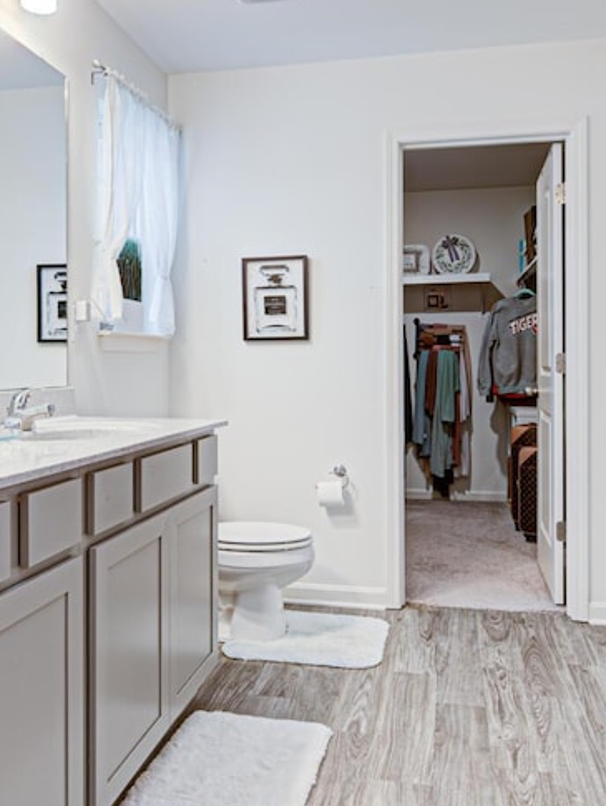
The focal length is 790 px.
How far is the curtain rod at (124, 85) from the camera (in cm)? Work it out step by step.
Edges: (90, 75), (180, 133)
Physical span ≈ 40.1 cm
Span in the image = √((180 - 90)² + (133 - 75)²) = 107 px
Depth = focal length · physical span / span in the image = 790 · 40.1 / 107 = 296.1 cm
